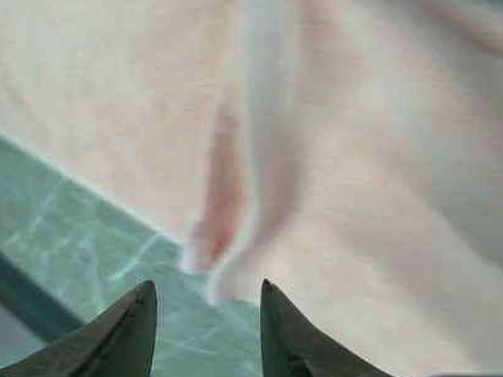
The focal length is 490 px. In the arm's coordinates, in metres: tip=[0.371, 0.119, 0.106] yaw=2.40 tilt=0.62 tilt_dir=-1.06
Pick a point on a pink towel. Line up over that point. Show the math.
Pink towel: pixel (364, 137)
Spot straight below the gripper: (327, 168)
Gap right in the image ≈ 0.013 m
Gap up in the image ≈ 0.017 m
Image right, in the arm's axes = (cos(yaw), sin(yaw)) = (cos(2.40), sin(2.40)) = (-0.737, 0.675)
Image up, in the arm's axes = (-sin(yaw), cos(yaw)) = (-0.675, -0.737)
Move = gap right · image right + gap up · image up = 0.013 · (-0.737, 0.675) + 0.017 · (-0.675, -0.737) = (-0.021, -0.004) m
New position = tip + move = (0.371, 0.119) + (-0.021, -0.004) = (0.350, 0.115) m
Distance to move = √((-0.021)² + (-0.004)²) = 0.021 m
Lined up to begin with (within 0.02 m)? 0.021 ≥ 0.02, so no
